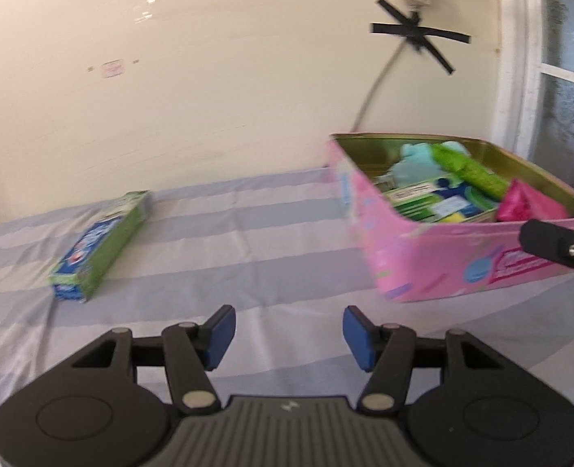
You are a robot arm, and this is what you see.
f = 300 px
The distance from the camera to the toothpaste box near (100, 246) comes out to 25.1 cm.
A string stretched from the toothpaste box near (100, 246) to the tin near (450, 265) would measure 29.9 cm.
The bed near (235, 244) has a depth from the camera of 29.1 cm.
The nearer to the camera, of the point at (313, 353) and the point at (188, 67), is the point at (313, 353).
The distance between the lens and the tin near (450, 265) is 19.4 cm.
